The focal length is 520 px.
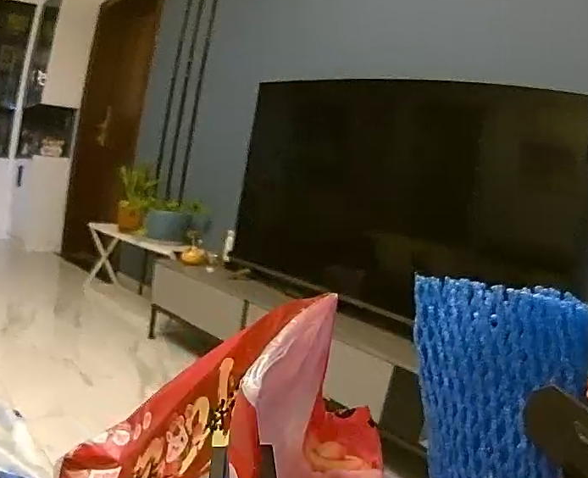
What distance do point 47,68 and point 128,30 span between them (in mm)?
860

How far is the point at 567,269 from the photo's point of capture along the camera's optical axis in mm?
1322

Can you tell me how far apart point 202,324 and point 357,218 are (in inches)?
30.07

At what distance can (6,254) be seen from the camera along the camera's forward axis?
3.696m

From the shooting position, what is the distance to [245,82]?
261.1cm

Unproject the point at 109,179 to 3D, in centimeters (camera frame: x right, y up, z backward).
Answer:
(-136.2, 48.4, -370.7)

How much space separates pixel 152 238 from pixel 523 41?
1.937 meters

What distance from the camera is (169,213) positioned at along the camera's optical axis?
8.406 feet

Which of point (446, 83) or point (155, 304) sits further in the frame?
point (155, 304)

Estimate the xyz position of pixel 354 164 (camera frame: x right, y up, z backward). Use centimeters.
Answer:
(22.5, 27.8, -190.1)

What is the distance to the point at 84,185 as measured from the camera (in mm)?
4018

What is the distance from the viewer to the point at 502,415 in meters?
0.154

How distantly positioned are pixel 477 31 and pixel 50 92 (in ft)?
11.778

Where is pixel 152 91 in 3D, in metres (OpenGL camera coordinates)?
(-0.906, 1.013, -3.273)

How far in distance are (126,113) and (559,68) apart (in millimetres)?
2977

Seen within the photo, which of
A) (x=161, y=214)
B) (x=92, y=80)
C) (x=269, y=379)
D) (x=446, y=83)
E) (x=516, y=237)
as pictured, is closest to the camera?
(x=269, y=379)

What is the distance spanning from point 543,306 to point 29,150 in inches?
189.84

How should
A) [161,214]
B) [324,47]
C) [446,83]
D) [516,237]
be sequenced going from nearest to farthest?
[516,237] → [446,83] → [324,47] → [161,214]

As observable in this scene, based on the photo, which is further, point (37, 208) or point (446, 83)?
point (37, 208)

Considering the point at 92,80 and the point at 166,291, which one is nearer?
the point at 166,291

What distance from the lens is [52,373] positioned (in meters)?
1.765

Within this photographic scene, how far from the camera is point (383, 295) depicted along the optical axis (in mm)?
1779

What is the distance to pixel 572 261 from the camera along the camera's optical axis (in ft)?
4.308
